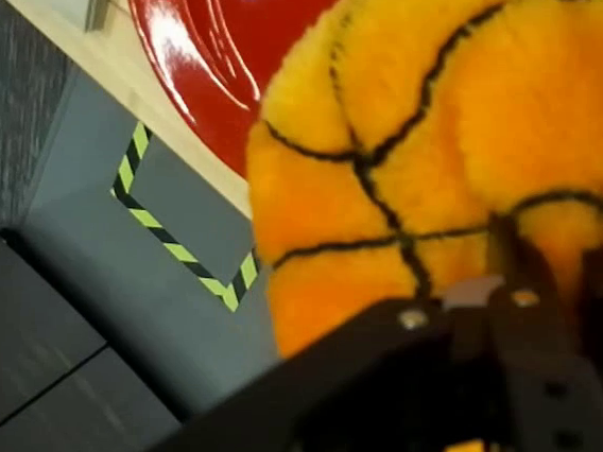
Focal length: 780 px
<question>Which sits closer to the camera, pixel (78,229) or pixel (493,319), in this frame?</question>
<answer>pixel (493,319)</answer>
<question>Guess how far pixel (130,341) is from the lens. Roughly is fine.</question>
<answer>2.5 m</answer>
<question>does the camera sit more than 4 m from pixel (115,396)</question>
<answer>no</answer>
<question>Tell me how far into the scene pixel (148,242) sits, measured from the camera. Roughly is fine.</question>
<answer>2.3 m</answer>
